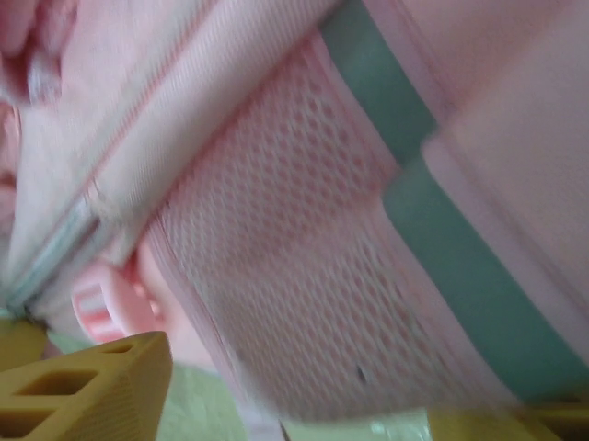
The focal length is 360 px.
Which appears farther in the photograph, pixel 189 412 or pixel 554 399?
pixel 189 412

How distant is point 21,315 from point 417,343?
18.7cm

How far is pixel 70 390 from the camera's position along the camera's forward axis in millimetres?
74

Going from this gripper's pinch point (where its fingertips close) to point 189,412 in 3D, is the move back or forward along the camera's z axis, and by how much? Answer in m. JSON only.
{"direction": "forward", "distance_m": 0.120}

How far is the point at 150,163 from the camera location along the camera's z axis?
0.326 feet

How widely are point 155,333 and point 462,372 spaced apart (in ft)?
0.222

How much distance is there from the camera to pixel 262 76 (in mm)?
81

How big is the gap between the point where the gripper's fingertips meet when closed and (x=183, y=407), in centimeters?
16.3

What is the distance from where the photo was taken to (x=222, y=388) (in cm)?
18.4

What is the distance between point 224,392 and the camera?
184mm

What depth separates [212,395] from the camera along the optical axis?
0.192 metres

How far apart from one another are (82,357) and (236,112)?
64 mm

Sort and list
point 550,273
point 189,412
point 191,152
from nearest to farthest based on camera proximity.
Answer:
point 550,273, point 191,152, point 189,412

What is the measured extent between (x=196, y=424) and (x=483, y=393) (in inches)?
7.57

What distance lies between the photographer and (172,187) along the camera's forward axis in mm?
104

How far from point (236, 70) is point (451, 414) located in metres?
0.084

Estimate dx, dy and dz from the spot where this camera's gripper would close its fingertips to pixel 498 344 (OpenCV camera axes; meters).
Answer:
(0.033, -0.013, -0.035)

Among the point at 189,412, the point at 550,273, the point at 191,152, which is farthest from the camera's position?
the point at 189,412

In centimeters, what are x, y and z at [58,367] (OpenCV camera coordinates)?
(-4.7, 3.0, 7.2)

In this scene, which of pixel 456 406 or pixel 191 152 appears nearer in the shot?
pixel 456 406

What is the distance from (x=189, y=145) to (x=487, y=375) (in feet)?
0.270

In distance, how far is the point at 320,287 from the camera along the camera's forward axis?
7.6 centimetres

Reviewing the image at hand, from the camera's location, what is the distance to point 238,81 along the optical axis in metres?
0.082

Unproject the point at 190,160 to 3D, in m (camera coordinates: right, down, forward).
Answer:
(-0.028, -0.016, 0.098)

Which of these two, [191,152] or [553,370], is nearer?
[553,370]

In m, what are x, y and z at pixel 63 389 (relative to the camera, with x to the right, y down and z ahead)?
(-0.047, 0.035, 0.073)

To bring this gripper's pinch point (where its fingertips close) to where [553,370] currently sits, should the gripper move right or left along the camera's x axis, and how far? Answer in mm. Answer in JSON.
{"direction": "right", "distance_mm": 40}
